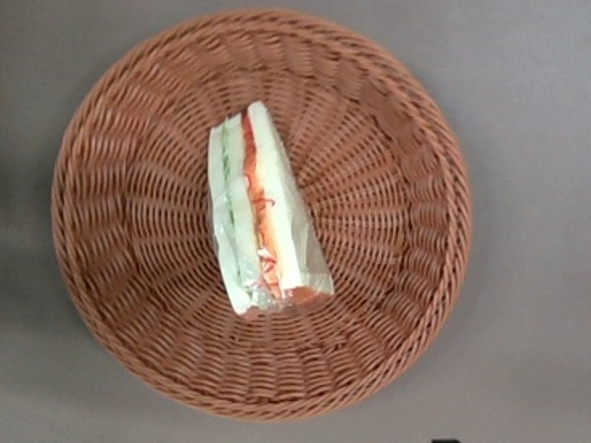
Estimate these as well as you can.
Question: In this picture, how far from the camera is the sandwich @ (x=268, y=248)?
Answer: Approximately 14.9 in.

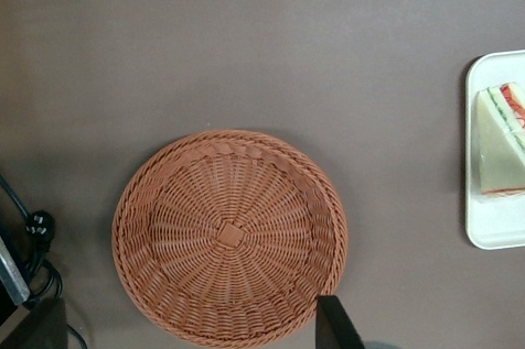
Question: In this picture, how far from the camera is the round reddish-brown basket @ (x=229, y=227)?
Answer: Approximately 22.4 in.

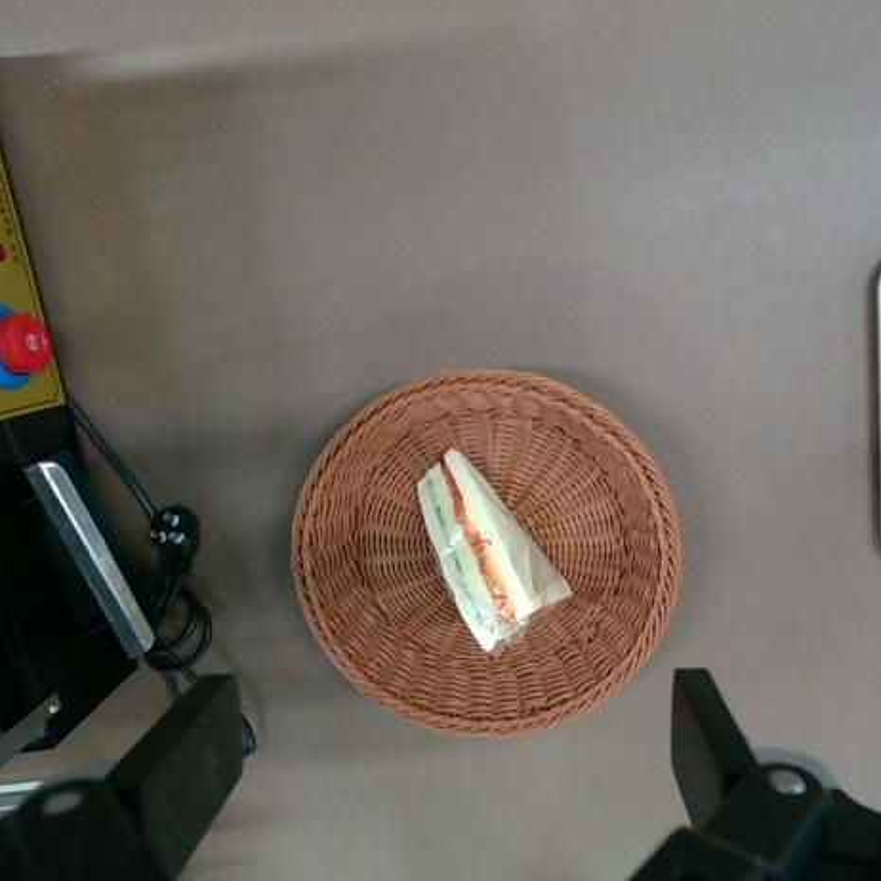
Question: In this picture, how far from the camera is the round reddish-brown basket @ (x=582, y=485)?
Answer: Approximately 23.2 in.

